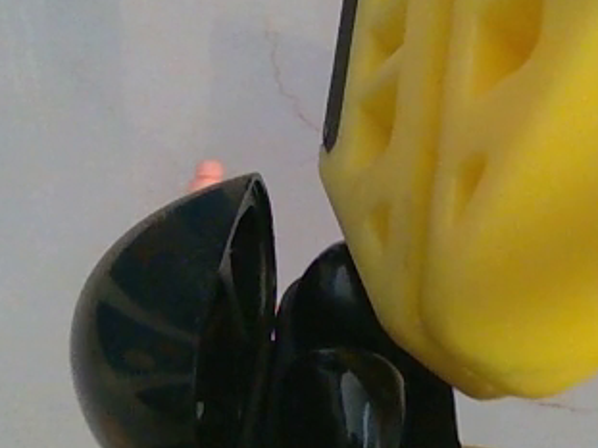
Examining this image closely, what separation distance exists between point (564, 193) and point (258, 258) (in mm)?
38

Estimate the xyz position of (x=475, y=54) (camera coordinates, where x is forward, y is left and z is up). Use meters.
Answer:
(0.071, -0.017, 0.016)

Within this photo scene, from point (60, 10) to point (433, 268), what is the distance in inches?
18.15

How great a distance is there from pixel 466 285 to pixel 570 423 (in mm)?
211

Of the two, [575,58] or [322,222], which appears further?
[322,222]

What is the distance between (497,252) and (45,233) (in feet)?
0.884

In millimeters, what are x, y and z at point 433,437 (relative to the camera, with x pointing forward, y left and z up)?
(73, -13, -21)

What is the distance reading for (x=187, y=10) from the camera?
1.633ft

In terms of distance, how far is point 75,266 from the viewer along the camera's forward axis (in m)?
0.291

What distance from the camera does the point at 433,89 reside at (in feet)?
0.269

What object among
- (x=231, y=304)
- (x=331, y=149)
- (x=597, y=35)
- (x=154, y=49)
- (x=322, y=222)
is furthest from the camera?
(x=154, y=49)

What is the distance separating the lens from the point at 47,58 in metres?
0.425

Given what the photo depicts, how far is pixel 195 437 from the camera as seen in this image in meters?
0.067

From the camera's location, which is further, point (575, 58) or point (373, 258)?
point (373, 258)

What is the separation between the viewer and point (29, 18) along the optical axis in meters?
0.464

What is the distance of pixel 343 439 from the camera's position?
0.067 m

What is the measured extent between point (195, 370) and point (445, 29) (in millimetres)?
47

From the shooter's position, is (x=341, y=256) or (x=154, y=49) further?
(x=154, y=49)

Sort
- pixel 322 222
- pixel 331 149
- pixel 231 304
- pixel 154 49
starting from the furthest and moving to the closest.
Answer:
pixel 154 49 > pixel 322 222 > pixel 331 149 > pixel 231 304

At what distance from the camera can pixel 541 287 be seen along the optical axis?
0.062m

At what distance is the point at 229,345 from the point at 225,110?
33.2 cm

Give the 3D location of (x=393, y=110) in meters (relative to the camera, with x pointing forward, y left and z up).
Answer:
(0.091, -0.012, 0.014)

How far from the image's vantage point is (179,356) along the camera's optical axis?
6.7 cm
